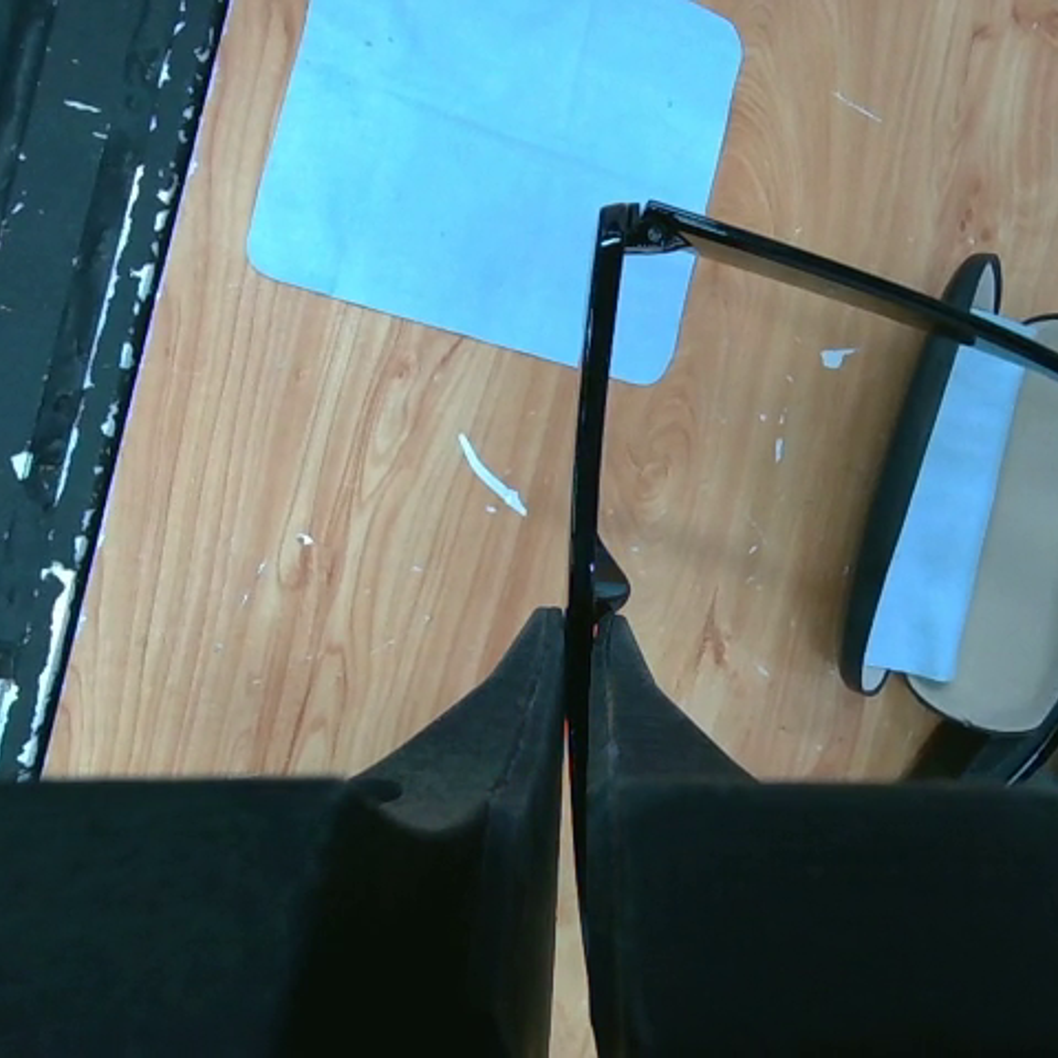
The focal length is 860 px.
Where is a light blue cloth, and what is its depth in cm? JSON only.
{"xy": [457, 137], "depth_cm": 27.7}
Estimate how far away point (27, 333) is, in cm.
24.5
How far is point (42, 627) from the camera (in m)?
0.25
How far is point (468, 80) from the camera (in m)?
0.28
